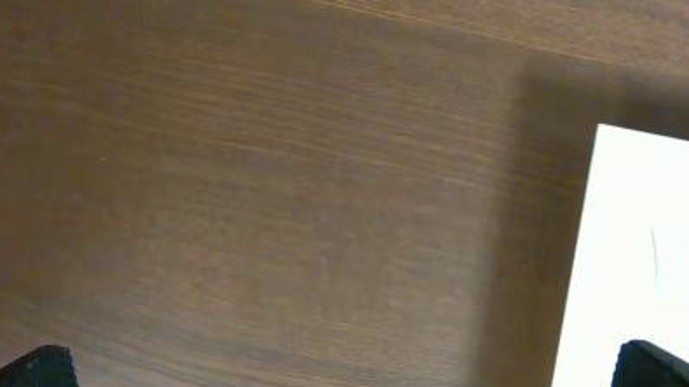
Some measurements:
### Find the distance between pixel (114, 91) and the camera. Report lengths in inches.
15.1 in.

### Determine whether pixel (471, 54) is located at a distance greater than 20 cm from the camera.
Yes.

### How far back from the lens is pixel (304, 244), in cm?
38.1 cm.

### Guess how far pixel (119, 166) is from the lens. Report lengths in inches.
15.1 in.

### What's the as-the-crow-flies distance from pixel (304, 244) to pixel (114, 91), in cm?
16.6 cm.

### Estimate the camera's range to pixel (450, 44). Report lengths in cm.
38.2 cm.

